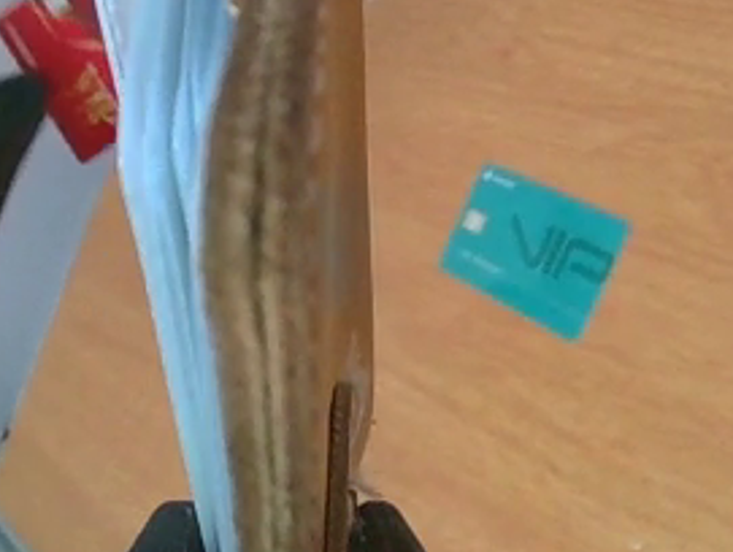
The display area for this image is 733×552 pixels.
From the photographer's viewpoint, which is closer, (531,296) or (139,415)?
(531,296)

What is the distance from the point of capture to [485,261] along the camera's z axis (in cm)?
48.1

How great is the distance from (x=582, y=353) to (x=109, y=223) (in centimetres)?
38.0

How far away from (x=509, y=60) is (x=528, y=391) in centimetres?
15.4

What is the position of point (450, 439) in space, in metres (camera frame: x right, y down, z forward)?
(0.035, 0.070, 0.474)

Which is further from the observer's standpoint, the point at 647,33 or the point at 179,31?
the point at 647,33

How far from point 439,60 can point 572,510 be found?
224mm

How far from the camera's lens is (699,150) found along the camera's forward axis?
0.42 m

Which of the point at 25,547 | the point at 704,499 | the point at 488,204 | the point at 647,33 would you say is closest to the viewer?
the point at 704,499

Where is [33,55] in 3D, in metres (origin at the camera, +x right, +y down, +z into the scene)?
(-0.135, -0.089, 0.415)

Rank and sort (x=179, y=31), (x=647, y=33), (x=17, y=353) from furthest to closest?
(x=17, y=353)
(x=647, y=33)
(x=179, y=31)

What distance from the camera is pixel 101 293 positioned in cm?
69.4

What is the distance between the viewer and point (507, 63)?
0.50 m

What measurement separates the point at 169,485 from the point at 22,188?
28.7 cm

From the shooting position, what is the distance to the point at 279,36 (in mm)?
75

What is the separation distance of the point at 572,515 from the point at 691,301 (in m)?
0.09

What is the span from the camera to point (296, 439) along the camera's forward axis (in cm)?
7.8

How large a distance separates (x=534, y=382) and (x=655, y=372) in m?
0.05

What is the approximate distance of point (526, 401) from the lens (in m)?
0.45

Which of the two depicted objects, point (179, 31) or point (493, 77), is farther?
point (493, 77)

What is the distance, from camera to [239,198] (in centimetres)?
7.4

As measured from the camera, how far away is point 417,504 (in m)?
0.48

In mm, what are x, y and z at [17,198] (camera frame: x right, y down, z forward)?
(-259, -57, 770)
